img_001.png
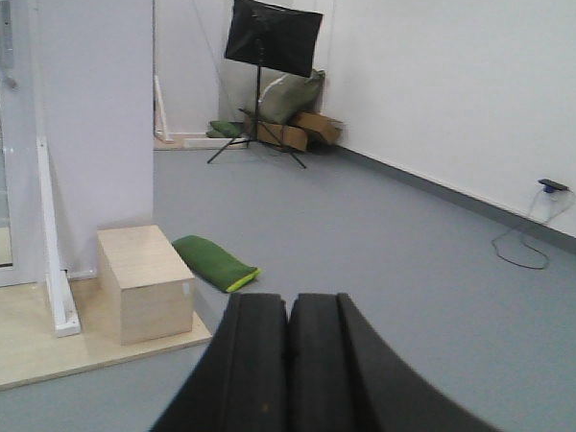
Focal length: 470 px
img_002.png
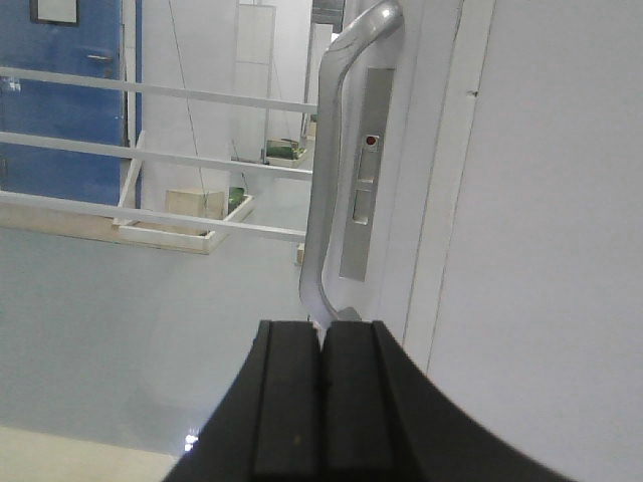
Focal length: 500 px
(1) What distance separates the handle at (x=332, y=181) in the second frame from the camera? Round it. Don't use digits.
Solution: Forty-eight centimetres.
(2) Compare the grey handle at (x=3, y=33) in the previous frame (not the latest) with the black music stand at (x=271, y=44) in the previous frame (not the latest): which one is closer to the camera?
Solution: The grey handle.
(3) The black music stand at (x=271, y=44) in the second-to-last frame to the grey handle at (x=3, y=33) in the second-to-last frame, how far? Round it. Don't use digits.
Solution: Two hundred seventy-nine centimetres.
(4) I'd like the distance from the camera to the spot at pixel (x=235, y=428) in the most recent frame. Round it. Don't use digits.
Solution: Eight centimetres.
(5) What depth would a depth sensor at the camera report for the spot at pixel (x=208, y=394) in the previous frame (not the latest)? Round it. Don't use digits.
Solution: Nine centimetres.
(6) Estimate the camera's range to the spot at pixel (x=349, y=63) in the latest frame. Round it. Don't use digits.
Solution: Forty-three centimetres.
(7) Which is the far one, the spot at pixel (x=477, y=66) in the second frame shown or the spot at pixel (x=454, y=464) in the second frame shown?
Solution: The spot at pixel (x=477, y=66) in the second frame shown.
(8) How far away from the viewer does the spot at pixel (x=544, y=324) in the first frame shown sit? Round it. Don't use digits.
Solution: Two hundred two centimetres.
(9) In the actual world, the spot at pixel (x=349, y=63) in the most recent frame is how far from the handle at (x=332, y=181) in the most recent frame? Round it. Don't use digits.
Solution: Eleven centimetres.
